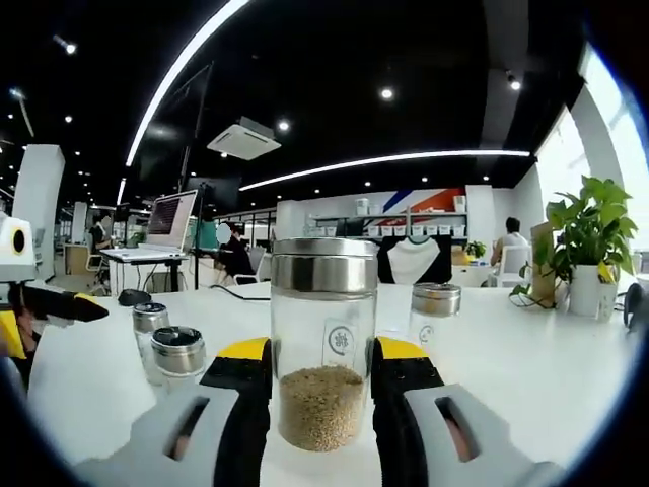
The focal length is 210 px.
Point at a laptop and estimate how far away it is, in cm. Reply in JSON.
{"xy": [172, 210], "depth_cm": 69.8}
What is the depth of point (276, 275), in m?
0.093
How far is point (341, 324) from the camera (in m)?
0.082
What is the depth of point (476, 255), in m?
2.370
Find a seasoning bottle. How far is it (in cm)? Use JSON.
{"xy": [322, 279], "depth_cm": 8.3}
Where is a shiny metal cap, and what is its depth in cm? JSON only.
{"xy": [341, 266], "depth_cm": 8.3}
